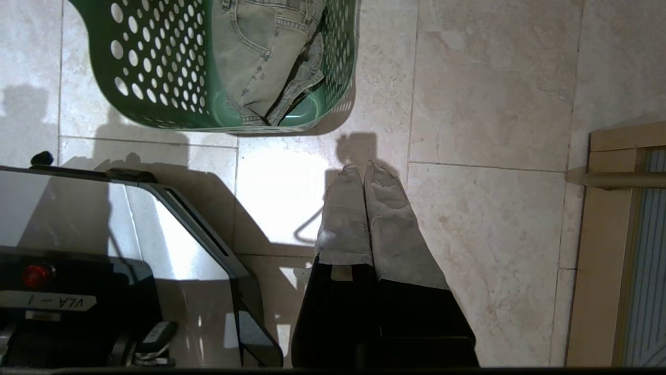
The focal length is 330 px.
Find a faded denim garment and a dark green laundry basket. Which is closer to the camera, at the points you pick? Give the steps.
Faded denim garment: at (264, 29), depth ≈ 55.1 cm
Dark green laundry basket: at (151, 43), depth ≈ 44.0 cm
Depths: 44.0 < 55.1
Closer: dark green laundry basket
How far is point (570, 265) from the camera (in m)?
0.707
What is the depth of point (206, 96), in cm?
61.3
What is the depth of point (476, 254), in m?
0.693
